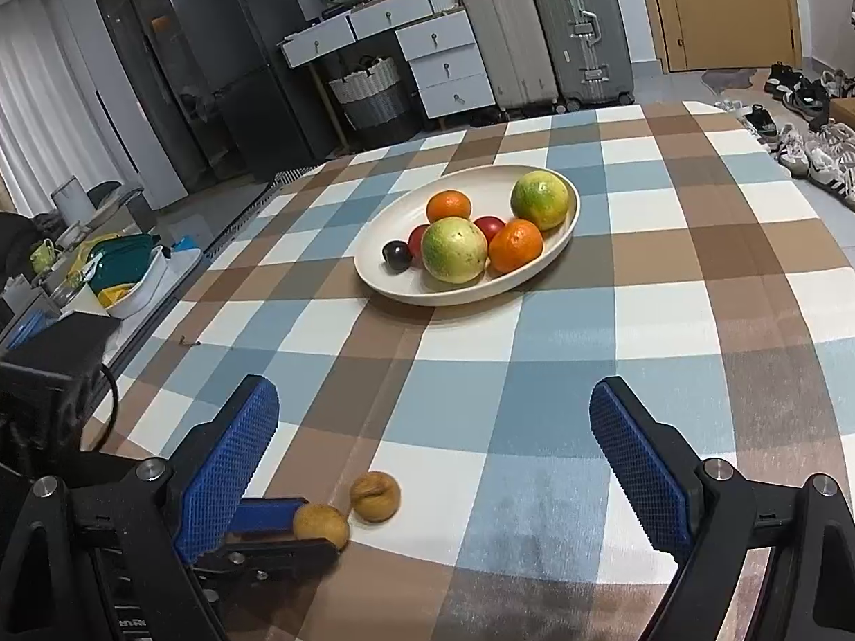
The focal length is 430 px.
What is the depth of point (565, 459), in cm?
19.1
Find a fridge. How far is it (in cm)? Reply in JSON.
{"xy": [235, 3], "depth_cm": 173.5}
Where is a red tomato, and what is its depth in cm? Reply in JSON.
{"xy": [489, 225], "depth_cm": 33.2}
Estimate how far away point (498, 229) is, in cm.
32.8
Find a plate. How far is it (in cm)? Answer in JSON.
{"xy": [489, 185], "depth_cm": 42.1}
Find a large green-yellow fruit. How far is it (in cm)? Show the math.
Location: (455, 247)
Endpoints: (421, 250), (487, 250)
Span in the image = 487 - 421 = 66 px
Real span ~ 4.7 cm
Distance from the camera = focal length * real span / span in the image = 430 * 4.7 / 66 = 30.6 cm
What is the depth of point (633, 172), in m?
0.38
